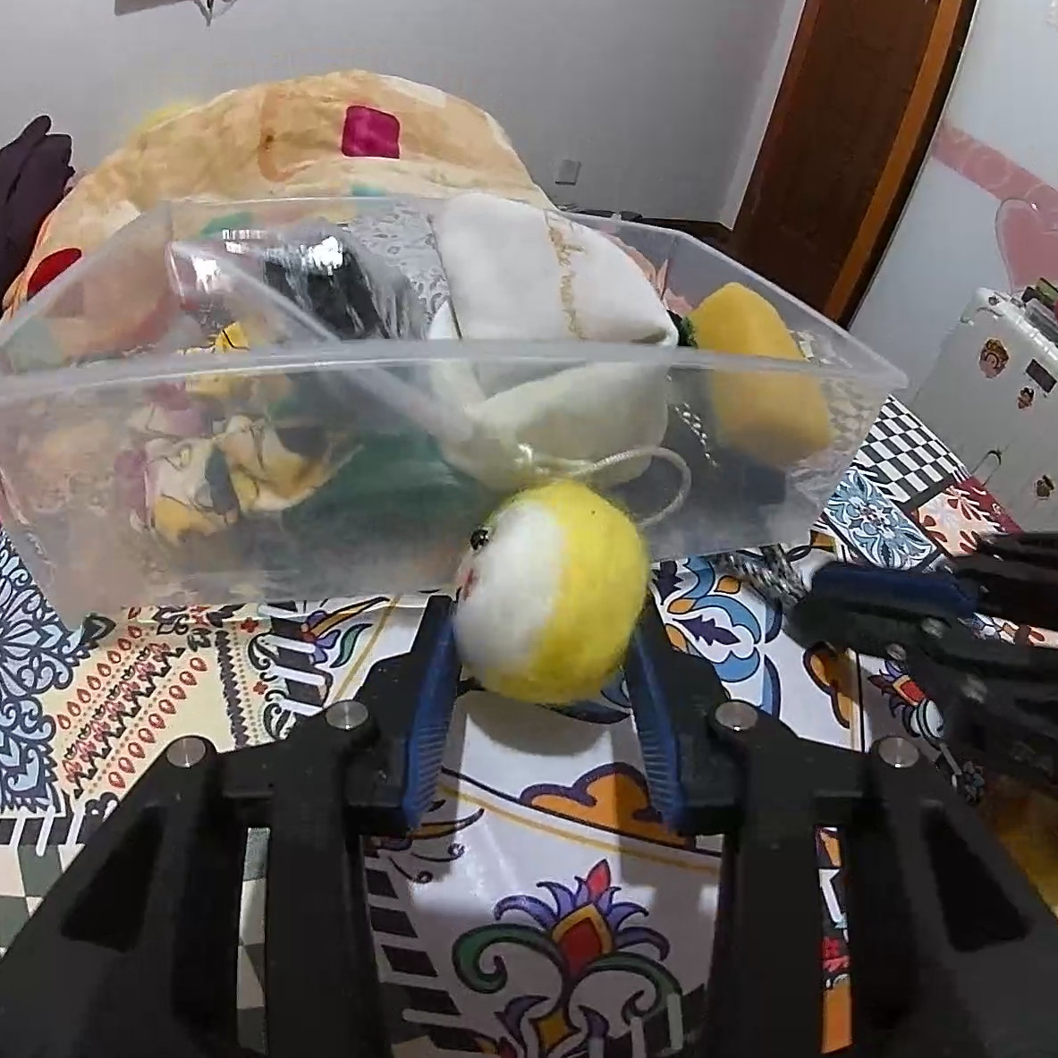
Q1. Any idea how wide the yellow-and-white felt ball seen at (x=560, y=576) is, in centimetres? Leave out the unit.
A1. 3.8

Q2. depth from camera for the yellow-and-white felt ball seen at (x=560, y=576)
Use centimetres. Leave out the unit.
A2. 10.1

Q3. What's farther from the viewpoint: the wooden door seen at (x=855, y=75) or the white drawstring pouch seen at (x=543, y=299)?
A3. wooden door

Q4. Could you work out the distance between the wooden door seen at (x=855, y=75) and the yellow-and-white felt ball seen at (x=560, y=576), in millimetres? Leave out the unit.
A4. 2262

